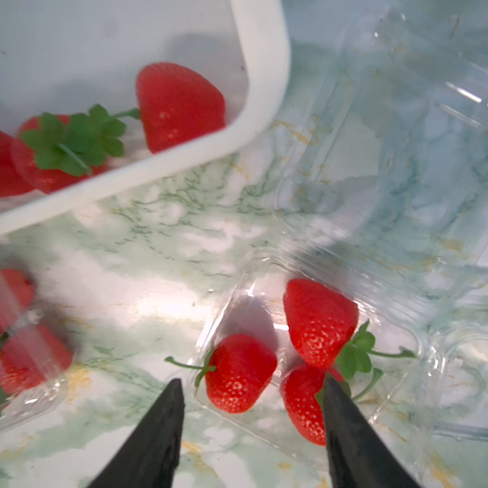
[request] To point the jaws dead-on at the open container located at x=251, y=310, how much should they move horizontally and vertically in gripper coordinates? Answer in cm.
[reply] right: 0.5 centimetres, down: 2.3 centimetres
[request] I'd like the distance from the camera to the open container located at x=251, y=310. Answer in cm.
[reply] 16.8 centimetres
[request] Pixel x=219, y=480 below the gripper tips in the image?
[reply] yes
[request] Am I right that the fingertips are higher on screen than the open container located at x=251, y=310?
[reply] no
